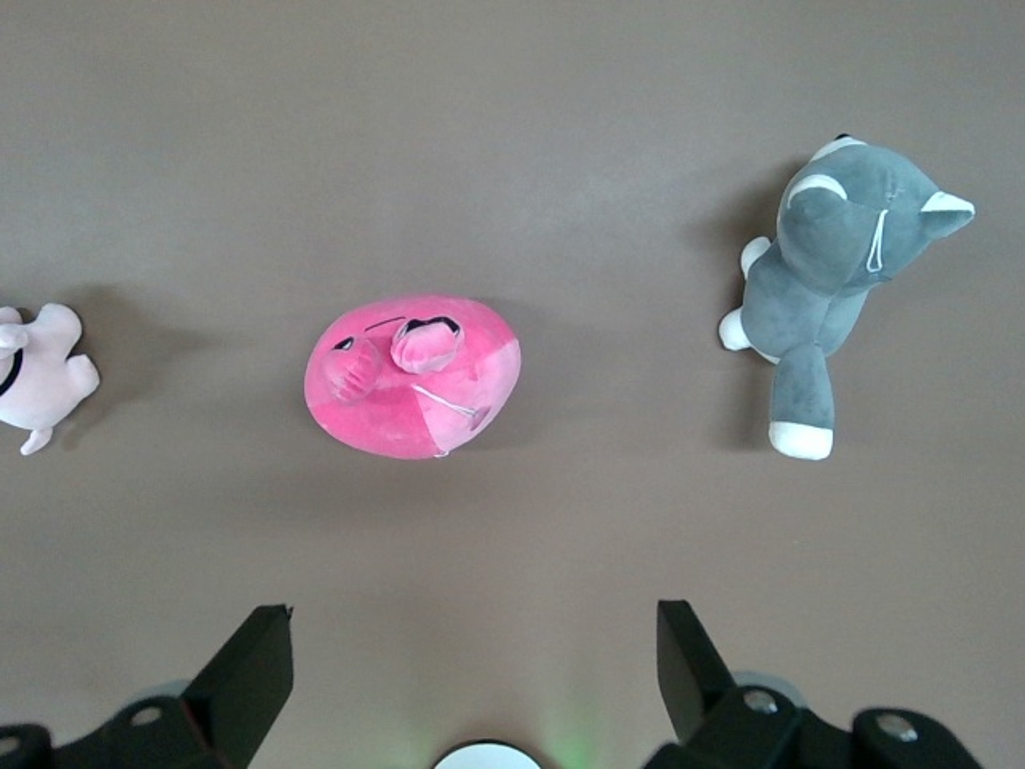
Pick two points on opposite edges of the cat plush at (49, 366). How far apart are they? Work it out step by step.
True span ≈ 13.7 cm
Edges: (49, 305), (49, 441)
Span in the image = 441 - 305 = 136 px
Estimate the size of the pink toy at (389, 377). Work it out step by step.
True span ≈ 17.9 cm
Edges: (306, 377), (516, 377)
Span in the image = 516 - 306 = 210 px
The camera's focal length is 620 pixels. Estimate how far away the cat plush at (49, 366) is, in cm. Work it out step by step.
Depth = focal length × true span / span in the image = 620 × 13.7 / 136 = 62.5 cm
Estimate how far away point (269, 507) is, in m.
0.654
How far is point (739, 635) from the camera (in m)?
0.683
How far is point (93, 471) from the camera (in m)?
0.645
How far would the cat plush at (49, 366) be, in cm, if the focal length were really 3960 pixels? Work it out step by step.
Depth = focal length × true span / span in the image = 3960 × 13.7 / 136 = 398.9 cm
